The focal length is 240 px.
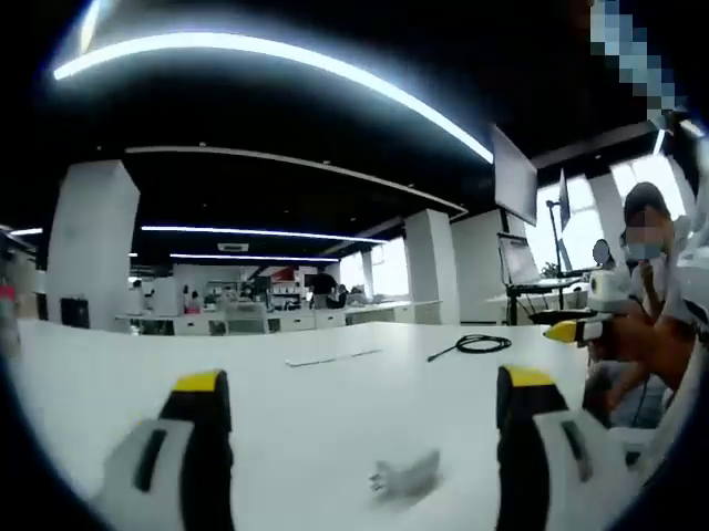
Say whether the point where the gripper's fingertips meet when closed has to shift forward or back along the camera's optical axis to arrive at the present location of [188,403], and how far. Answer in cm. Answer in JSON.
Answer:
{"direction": "back", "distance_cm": 6.5}

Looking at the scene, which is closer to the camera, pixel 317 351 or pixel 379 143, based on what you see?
pixel 317 351

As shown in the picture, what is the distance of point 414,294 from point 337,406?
16.537 feet

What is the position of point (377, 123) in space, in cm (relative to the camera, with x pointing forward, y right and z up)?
(252.7, 21.5, 176.8)

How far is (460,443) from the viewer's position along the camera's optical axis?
181 mm

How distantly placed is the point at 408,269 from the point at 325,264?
2612mm

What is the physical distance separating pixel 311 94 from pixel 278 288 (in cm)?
525.0

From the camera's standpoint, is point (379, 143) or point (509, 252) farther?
point (379, 143)

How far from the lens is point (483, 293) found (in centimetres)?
498.7

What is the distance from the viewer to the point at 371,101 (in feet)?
7.077

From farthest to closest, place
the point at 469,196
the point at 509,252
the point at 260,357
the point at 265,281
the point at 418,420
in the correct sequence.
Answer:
the point at 265,281, the point at 469,196, the point at 509,252, the point at 260,357, the point at 418,420

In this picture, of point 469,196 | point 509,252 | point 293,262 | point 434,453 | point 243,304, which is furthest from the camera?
point 293,262

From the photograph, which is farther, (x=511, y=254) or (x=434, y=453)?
(x=511, y=254)

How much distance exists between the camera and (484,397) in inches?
10.78

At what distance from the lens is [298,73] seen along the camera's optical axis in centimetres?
163.3

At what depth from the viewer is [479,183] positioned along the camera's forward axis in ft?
13.161

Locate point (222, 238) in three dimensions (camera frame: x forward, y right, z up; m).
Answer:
(5.586, -3.777, 0.729)

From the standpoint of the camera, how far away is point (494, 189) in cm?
75.2

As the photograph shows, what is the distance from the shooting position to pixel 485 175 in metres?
3.750

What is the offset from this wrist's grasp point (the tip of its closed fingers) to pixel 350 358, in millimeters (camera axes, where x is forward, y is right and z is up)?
(485, -23, -210)

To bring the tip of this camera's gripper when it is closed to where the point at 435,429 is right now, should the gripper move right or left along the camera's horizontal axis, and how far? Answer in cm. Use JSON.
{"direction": "right", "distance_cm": 9.5}

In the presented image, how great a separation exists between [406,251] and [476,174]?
9.348 ft

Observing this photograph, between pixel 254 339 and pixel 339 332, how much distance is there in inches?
16.54

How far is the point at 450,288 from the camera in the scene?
4860 millimetres

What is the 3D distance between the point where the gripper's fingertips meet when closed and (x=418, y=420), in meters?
0.215

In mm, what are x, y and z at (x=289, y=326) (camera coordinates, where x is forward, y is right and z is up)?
(2461, -782, -690)

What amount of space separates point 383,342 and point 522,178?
1.027m
